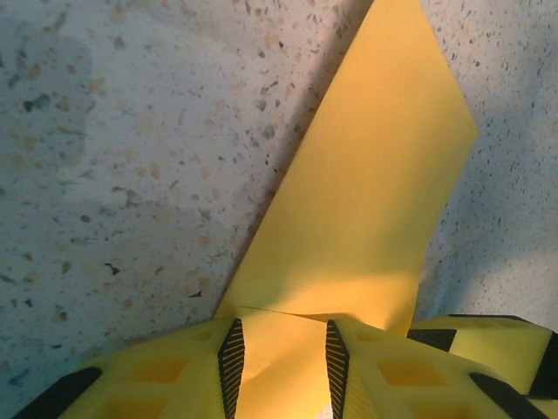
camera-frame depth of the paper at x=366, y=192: 11.4 cm.
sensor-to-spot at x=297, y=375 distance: 11.2 cm.
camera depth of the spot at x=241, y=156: 8.3 cm.
